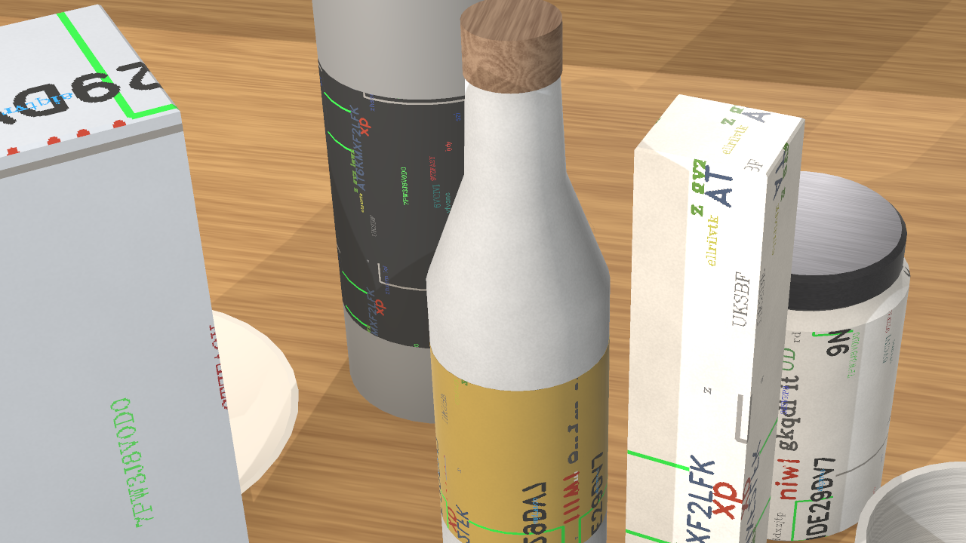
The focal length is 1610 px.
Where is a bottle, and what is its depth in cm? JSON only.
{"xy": [518, 303], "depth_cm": 49.7}
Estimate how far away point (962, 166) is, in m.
0.836
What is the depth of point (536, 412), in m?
0.518
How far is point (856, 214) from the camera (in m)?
0.573
